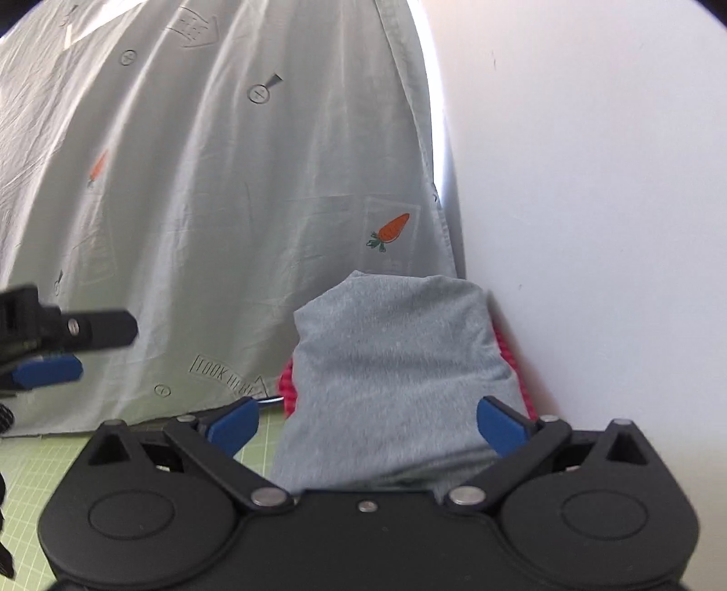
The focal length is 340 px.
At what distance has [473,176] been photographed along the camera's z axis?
31.0 centimetres

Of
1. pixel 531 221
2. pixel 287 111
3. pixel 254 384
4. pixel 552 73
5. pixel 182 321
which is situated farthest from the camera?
pixel 254 384

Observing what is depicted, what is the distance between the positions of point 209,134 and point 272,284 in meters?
0.221

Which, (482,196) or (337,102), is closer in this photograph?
(482,196)

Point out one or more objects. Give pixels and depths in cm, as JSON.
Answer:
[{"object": "folded grey knit garment", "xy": [390, 363], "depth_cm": 32.4}]

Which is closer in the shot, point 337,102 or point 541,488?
point 541,488

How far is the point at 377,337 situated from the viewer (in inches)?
13.31

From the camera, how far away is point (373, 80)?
14.00 inches

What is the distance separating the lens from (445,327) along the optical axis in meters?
0.340

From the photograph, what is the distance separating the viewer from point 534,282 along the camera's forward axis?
0.850 ft

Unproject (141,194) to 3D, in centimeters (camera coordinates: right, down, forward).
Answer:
(-31.6, -16.7, 36.5)

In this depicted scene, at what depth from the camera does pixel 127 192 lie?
0.359 m

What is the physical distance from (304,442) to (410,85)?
428 mm

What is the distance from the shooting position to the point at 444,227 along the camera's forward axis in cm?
42.0

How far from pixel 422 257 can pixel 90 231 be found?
0.498 meters

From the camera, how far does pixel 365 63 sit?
345 mm

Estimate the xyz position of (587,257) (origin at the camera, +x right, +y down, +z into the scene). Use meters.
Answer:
(0.143, -0.038, 0.189)

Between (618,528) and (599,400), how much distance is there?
20.5 cm
